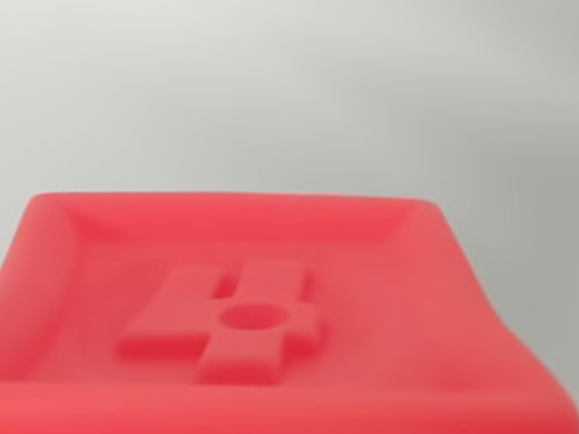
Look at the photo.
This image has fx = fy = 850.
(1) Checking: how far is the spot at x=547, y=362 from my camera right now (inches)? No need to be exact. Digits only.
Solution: 12
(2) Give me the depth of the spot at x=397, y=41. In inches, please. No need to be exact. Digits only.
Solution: 10
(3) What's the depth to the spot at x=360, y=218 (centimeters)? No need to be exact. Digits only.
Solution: 11
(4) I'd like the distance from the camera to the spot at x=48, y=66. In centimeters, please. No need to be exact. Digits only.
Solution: 26
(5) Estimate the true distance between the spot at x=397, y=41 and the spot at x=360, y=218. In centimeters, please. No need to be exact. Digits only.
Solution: 16
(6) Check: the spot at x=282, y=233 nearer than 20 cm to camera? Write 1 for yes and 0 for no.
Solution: 1
